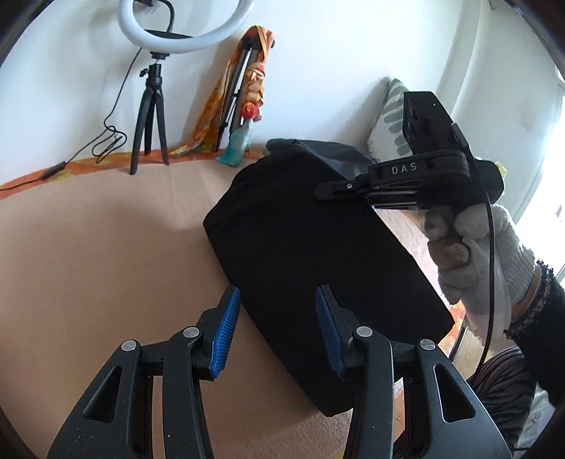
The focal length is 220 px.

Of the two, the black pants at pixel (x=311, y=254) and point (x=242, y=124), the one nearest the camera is the black pants at pixel (x=311, y=254).
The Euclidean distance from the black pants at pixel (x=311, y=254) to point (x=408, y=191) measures 104 millimetres.
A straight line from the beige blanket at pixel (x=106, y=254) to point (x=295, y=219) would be 226 millimetres long.
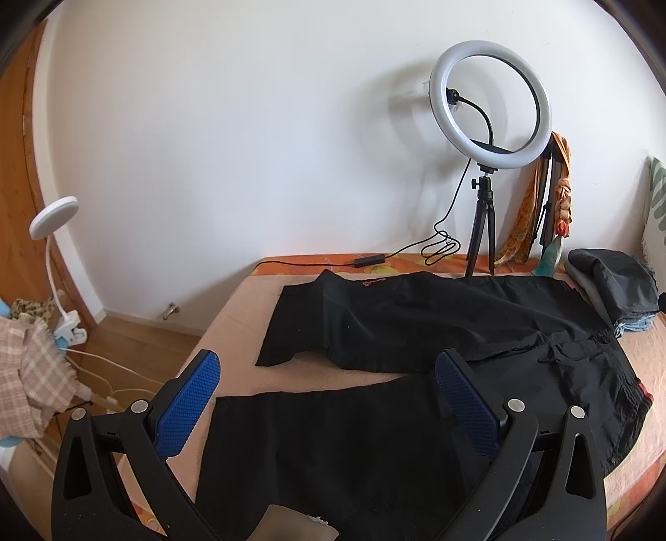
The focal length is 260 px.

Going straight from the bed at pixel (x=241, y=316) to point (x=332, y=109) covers 451 millimetres.
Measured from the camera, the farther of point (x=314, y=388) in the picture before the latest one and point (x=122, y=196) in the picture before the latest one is point (x=122, y=196) in the picture before the latest one.
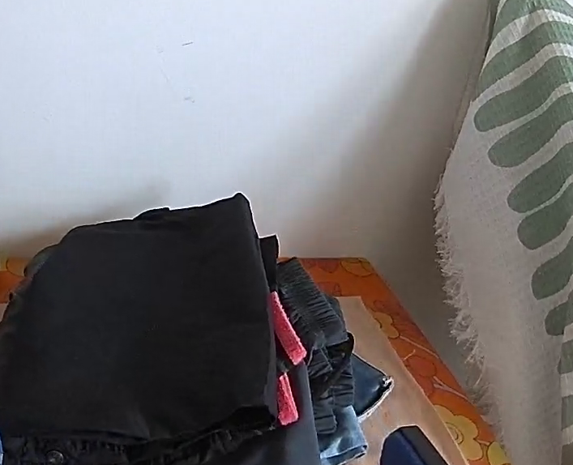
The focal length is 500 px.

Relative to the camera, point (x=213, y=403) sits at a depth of 236 millimetres.
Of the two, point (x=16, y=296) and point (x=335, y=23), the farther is point (x=335, y=23).
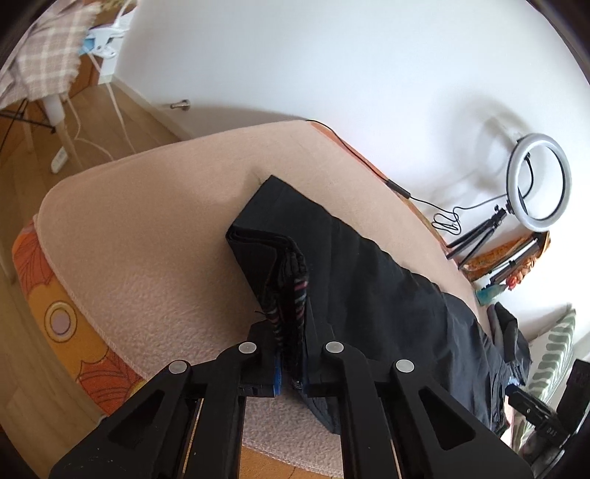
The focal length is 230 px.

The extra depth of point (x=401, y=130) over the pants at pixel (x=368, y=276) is 258 millimetres.
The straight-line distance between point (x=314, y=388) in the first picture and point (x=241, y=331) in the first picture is 89 millimetres.
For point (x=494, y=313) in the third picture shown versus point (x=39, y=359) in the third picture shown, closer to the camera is point (x=39, y=359) in the third picture shown.
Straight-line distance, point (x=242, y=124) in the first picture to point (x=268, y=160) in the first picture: 242 millimetres.
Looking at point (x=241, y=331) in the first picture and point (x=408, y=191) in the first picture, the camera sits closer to point (x=408, y=191) in the first picture.
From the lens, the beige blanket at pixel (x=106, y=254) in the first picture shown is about 198 millimetres away.
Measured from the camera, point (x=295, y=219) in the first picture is 211 millimetres away.
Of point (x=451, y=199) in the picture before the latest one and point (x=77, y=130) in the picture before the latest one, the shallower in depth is point (x=77, y=130) in the picture before the latest one.
